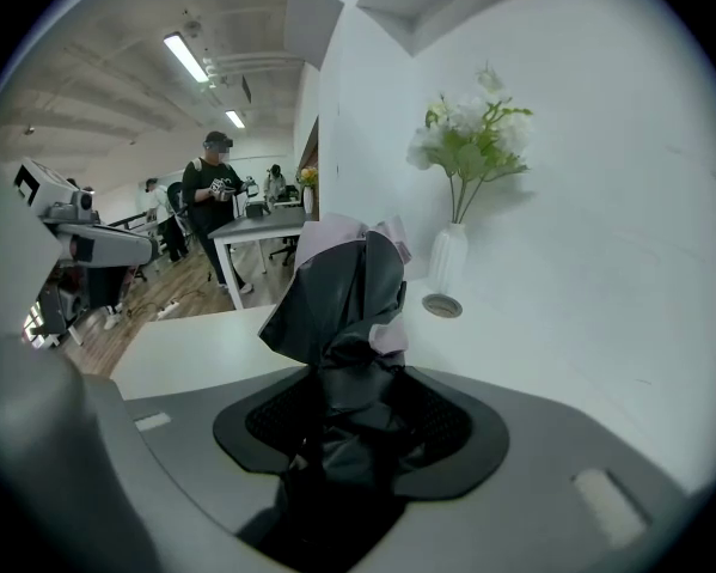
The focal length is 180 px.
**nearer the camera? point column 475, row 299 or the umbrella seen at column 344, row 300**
the umbrella seen at column 344, row 300

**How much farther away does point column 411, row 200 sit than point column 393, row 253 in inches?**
12.1 in

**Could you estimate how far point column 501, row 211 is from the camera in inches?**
8.9 in

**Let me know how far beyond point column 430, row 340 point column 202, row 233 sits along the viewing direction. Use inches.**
42.8 in

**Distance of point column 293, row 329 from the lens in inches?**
4.2 in

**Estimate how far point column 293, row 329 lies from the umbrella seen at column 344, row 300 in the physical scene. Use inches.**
1.5 in

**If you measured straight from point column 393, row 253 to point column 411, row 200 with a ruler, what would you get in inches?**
15.1 in

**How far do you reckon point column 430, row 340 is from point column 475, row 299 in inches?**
5.8 in

